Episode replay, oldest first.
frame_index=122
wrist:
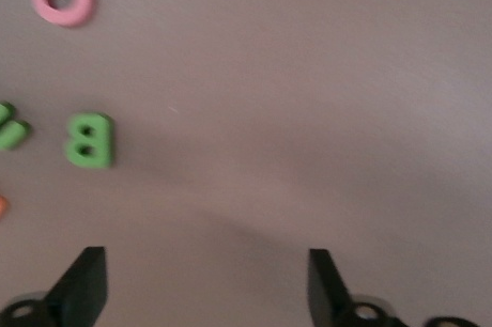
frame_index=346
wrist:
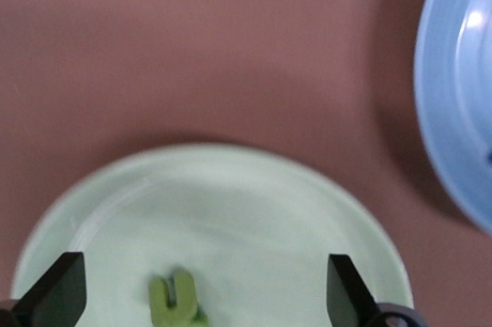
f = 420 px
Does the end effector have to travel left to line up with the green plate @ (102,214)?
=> Yes.
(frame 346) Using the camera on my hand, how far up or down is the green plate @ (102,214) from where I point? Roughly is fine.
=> It's 1 centimeter up.
